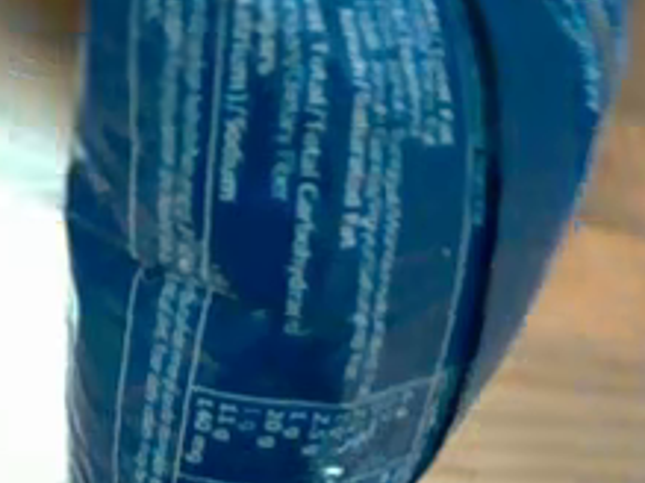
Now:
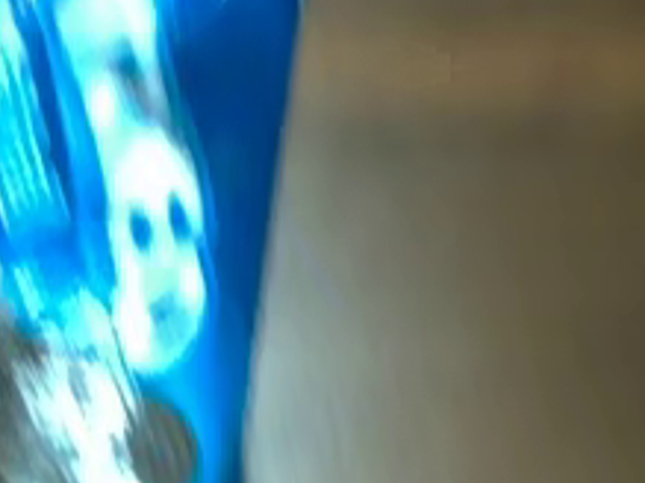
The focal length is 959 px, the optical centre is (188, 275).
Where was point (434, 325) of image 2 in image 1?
out of view
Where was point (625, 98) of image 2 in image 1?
out of view
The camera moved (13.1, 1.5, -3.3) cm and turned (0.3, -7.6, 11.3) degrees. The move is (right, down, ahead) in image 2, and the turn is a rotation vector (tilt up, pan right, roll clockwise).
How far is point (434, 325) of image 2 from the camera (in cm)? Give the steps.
Match in image 1: out of view, so can't triangulate
Depth by eye ≈ 17.8 cm
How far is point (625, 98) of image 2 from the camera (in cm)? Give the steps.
Match in image 1: out of view, so can't triangulate
Depth by eye ≈ 15.7 cm
